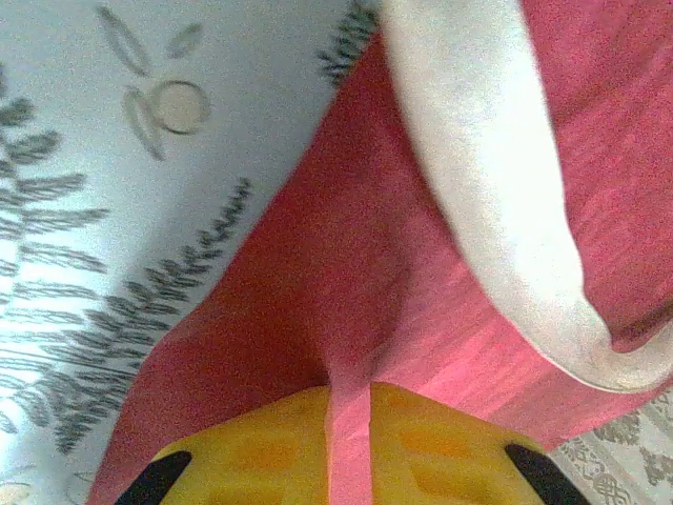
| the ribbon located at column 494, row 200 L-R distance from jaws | 2.7 cm right |
